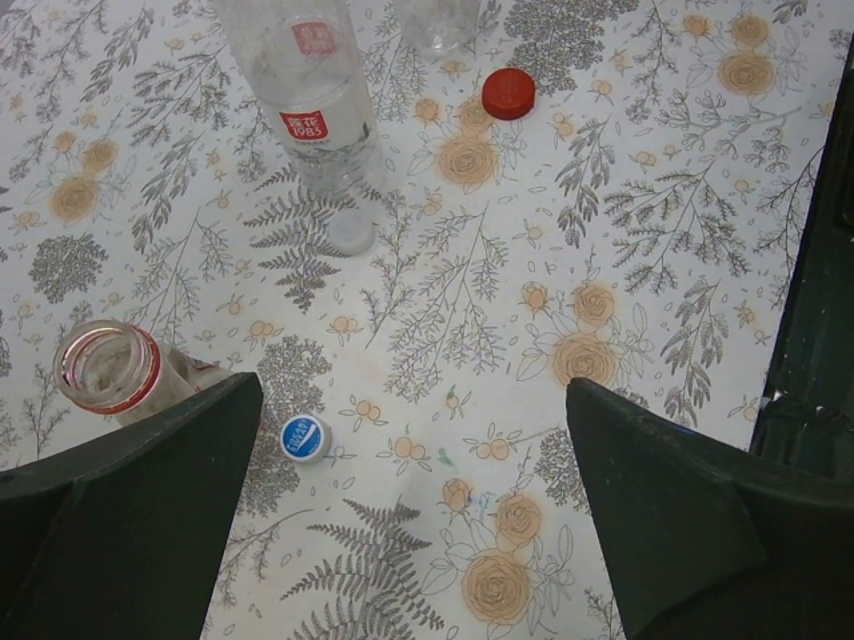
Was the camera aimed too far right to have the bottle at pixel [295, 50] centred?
yes
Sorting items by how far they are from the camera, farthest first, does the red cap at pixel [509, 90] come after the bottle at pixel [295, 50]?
no
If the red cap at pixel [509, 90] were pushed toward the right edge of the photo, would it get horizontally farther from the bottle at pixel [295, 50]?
yes
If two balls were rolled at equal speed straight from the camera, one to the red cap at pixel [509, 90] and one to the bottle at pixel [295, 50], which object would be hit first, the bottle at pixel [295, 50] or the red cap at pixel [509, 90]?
the bottle
